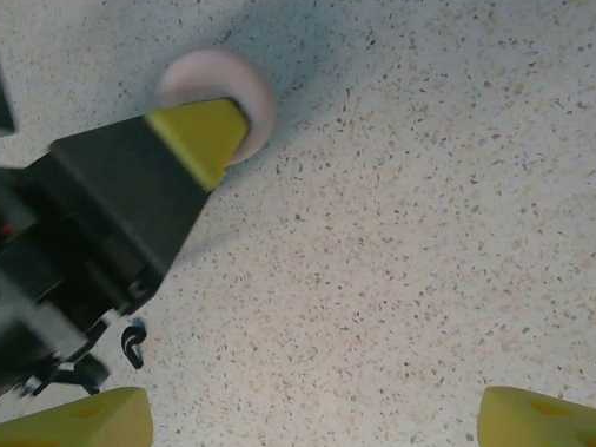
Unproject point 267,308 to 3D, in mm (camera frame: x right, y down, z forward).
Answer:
(-18, 52, 280)

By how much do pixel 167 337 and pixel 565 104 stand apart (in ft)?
0.919

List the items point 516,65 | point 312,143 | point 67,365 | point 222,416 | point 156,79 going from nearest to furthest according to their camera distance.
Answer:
point 67,365
point 516,65
point 312,143
point 222,416
point 156,79

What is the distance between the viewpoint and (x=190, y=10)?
1.041ft

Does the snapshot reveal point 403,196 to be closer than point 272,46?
Yes

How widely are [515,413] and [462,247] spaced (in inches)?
5.90

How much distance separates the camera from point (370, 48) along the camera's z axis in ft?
0.805

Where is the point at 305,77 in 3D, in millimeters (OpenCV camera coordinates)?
(4, -84, 267)

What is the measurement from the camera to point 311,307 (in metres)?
0.263

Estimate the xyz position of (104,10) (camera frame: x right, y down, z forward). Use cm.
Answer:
(-15.3, -16.8, 36.9)

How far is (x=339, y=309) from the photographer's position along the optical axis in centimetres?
25.3

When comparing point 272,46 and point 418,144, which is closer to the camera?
point 418,144

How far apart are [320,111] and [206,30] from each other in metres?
0.109

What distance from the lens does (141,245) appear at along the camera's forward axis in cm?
16.2

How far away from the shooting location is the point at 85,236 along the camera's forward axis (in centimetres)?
16.2

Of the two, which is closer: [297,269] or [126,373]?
[297,269]

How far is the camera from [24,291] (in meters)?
0.150

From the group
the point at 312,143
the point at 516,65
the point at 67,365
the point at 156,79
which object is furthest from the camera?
the point at 156,79

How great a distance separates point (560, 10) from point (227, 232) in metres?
0.211

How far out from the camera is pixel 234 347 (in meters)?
0.294

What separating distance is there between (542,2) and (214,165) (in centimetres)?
16.0

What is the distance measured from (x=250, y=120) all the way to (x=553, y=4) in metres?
0.140

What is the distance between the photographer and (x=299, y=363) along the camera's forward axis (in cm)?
26.8
